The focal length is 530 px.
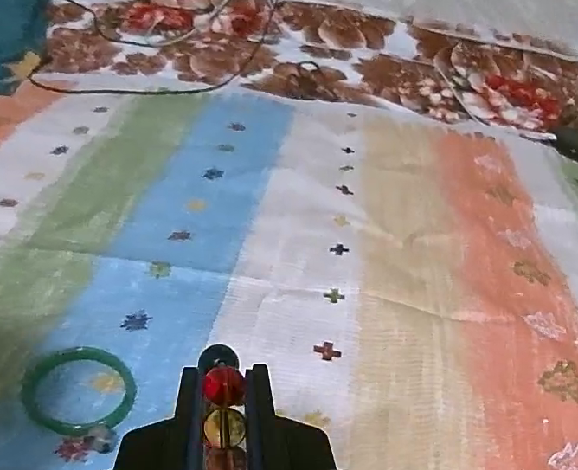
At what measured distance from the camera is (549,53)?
3.047 ft

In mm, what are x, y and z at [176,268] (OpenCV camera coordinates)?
(-93, 28, 435)

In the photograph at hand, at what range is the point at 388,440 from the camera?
31.5 cm

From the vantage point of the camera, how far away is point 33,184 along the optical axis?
0.517 m

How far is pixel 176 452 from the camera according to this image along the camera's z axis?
0.285 feet

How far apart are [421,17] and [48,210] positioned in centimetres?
79.2

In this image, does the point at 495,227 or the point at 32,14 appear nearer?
the point at 495,227

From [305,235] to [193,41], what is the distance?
1.866 ft

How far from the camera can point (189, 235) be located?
1.552ft

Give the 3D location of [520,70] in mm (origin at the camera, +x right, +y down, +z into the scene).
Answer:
(425, -299, 874)

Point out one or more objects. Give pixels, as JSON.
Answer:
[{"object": "green bangle", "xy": [79, 390]}, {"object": "multicolour bead bracelet", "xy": [224, 428]}]

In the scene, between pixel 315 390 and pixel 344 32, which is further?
pixel 344 32

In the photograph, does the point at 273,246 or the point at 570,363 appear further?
the point at 273,246

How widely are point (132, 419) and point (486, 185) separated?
0.481 m

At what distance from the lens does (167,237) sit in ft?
1.535

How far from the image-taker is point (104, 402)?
0.318 metres

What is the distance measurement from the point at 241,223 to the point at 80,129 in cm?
28.8

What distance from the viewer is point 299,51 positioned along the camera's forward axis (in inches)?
35.20
